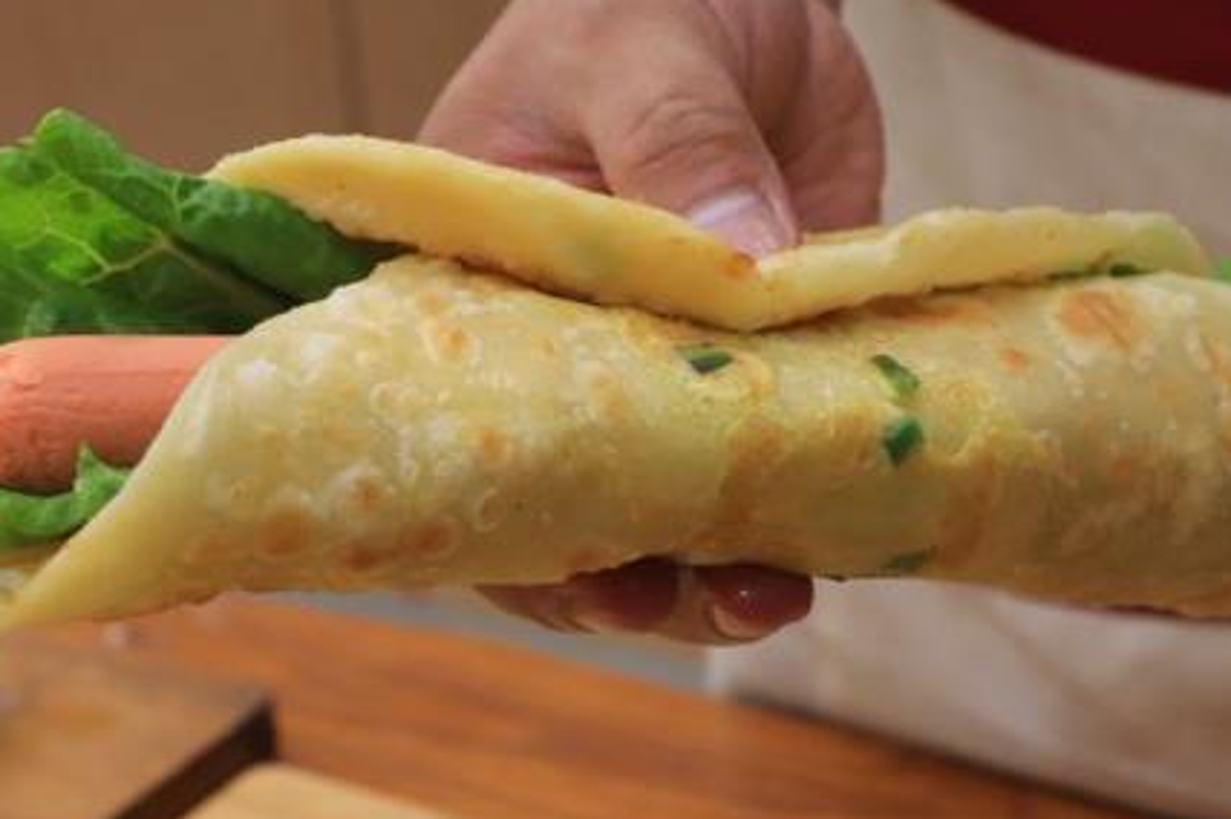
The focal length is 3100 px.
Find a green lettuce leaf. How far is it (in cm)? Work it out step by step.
Location: (211, 214)
Edges: (36, 134), (358, 278)
Size in the image = √((358 - 36)² + (278 - 134)²) = 353 px
Real size ≈ 5.4 cm
Distance from the camera = focal length × real size / size in the image = 3100 × 5.4 / 353 = 47.4 cm
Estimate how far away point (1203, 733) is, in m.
0.689
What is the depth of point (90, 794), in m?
0.673
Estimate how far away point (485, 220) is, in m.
0.480
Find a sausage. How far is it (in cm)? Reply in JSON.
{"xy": [76, 402], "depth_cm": 45.7}
